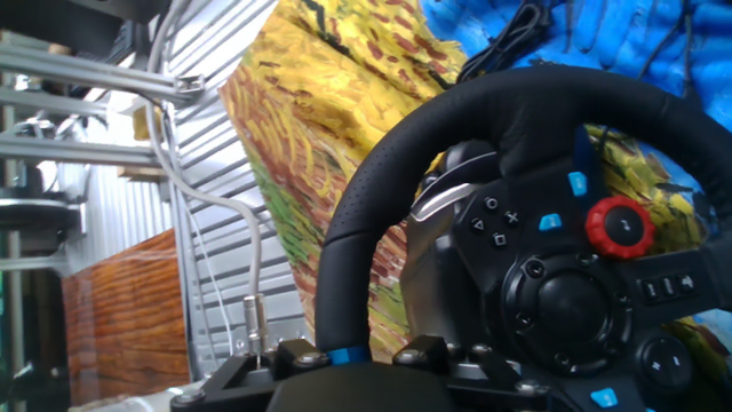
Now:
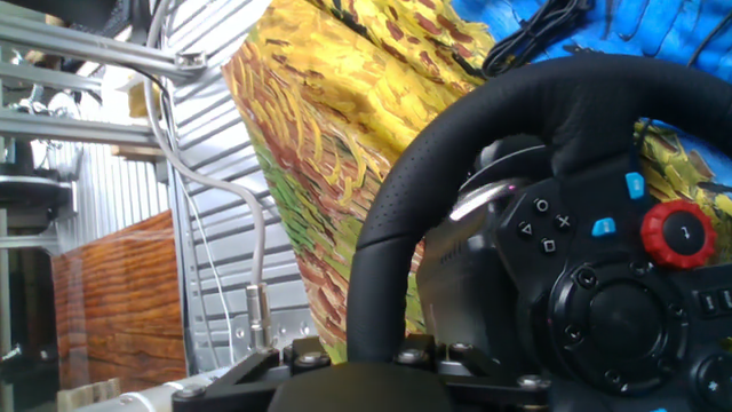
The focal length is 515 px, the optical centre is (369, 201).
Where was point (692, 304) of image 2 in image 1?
[635, 292]
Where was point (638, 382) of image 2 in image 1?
[586, 363]
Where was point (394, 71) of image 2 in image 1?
[377, 88]
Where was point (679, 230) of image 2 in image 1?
[620, 223]
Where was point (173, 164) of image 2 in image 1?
[175, 183]
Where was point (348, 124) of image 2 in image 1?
[336, 139]
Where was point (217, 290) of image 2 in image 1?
[218, 303]
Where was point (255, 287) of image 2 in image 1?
[252, 298]
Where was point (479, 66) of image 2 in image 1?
[453, 81]
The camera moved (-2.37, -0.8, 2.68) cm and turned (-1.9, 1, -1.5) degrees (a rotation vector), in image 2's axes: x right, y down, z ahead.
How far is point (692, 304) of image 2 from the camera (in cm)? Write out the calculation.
In image 1: (635, 292)
Lens distortion: small
Corrected for the turn = (635, 292) rotated by (1.9, -1, 1.5) degrees = (620, 280)
Shift in x = 620 - 692 = -72 px
Pixels from centre = 620 - 369 = 251 px
Depth = (focal length * move right - pixels from centre * move ahead) / shift = (515 * (-2.37) - 251 * 2.68) / (-72) = (-1220.55 - 672.68) / (-72) = -1893.23 / (-72) = 26.3 cm
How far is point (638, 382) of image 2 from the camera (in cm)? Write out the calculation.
In image 1: (586, 363)
Lens distortion: small
Corrected for the turn = (586, 363) rotated by (1.9, -1, 1.5) degrees = (569, 349)
Shift in x = 569 - 638 = -69 px
Pixels from centre = 569 - 369 = 200 px
Depth = (focal length * move right - pixels from centre * move ahead) / shift = (515 * (-2.37) - 200 * 2.68) / (-69) = (-1220.55 - 536) / (-69) = -1756.55 / (-69) = 25.5 cm
